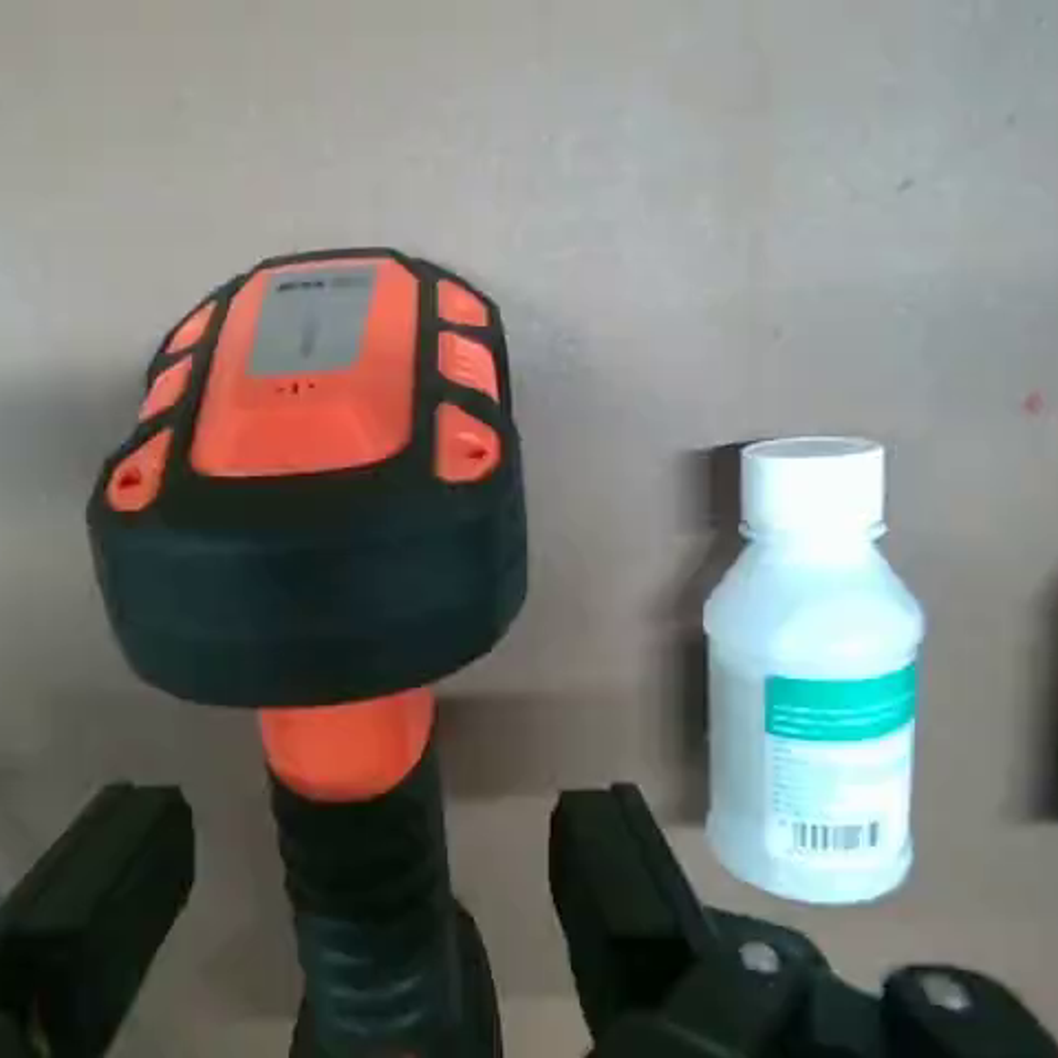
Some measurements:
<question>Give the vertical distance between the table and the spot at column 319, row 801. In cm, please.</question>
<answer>7.6 centimetres</answer>
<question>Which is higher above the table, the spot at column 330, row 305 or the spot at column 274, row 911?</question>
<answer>The spot at column 330, row 305</answer>
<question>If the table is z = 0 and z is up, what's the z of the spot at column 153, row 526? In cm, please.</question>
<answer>8.9 centimetres</answer>
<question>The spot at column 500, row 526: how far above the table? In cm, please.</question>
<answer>8.4 centimetres</answer>
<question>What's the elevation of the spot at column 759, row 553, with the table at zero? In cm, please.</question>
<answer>2.4 centimetres</answer>
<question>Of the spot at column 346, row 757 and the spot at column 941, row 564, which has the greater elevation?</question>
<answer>The spot at column 346, row 757</answer>
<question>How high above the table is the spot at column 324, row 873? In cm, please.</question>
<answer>7.5 centimetres</answer>
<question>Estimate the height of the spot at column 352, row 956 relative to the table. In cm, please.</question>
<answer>7.4 centimetres</answer>
